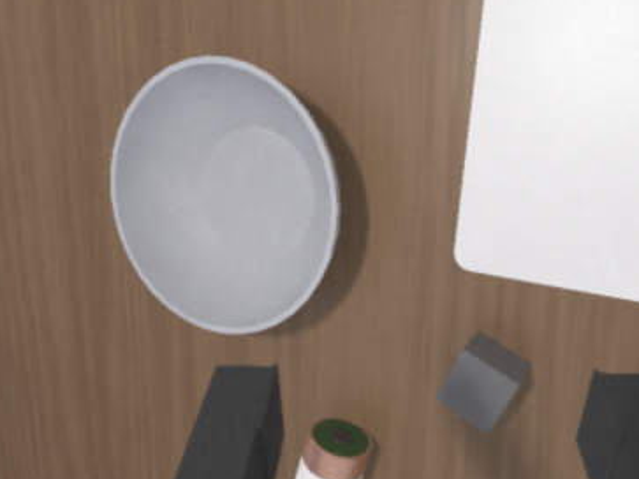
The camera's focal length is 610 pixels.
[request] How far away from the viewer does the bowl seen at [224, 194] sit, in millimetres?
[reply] Depth: 328 mm.
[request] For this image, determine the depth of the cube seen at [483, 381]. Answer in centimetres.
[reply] 24.8 cm, roughly.
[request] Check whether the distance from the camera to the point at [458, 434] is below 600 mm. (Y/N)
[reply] Y
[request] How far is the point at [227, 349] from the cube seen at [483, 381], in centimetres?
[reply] Estimated: 15.7 cm.
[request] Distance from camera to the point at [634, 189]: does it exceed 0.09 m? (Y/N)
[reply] Y
